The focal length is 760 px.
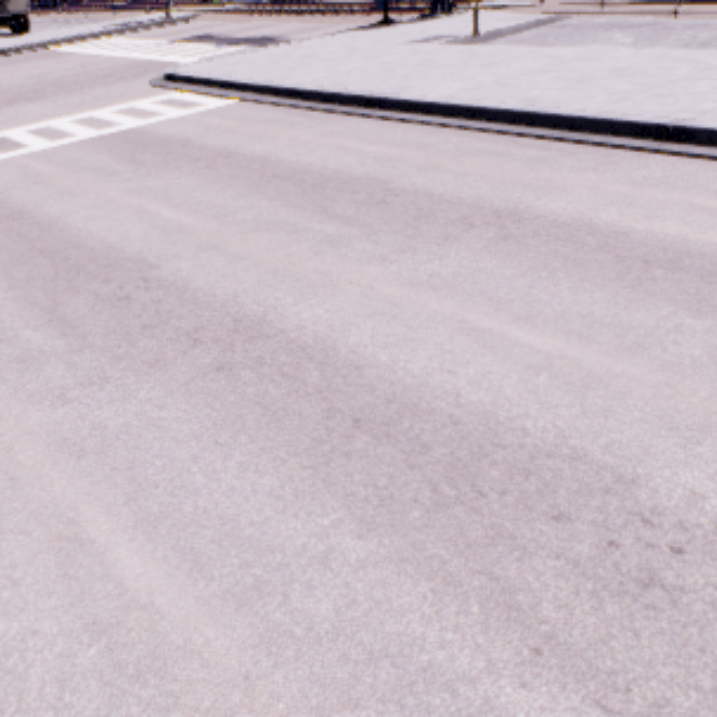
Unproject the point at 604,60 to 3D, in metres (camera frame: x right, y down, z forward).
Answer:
(4.50, -5.61, 15.81)

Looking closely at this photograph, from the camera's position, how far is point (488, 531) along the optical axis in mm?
4445

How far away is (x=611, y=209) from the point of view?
9129 mm

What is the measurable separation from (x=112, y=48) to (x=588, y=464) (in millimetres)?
29995

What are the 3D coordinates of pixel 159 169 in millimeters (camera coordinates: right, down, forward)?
(-3299, -3083, 12231)

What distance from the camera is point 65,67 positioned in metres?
25.7

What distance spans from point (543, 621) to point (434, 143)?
965 centimetres

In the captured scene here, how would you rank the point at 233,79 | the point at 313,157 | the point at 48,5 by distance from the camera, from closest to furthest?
the point at 313,157 → the point at 233,79 → the point at 48,5

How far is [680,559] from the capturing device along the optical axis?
4.25m

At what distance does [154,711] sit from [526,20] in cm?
2251

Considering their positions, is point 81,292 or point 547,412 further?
point 81,292

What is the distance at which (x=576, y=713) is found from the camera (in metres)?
3.41

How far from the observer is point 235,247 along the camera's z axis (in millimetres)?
8787

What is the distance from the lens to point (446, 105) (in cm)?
1352

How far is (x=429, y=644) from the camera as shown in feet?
12.2

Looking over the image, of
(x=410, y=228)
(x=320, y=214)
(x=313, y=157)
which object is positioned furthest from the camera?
(x=313, y=157)

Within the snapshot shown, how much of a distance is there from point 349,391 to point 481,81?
1086cm

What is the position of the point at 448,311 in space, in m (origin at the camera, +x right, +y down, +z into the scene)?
(0.75, -0.40, 7.02)

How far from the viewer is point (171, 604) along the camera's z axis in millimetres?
3929

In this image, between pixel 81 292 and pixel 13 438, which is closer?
pixel 13 438

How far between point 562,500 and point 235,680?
2.23 m

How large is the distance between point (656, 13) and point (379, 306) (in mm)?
17254

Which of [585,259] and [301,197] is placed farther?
[301,197]
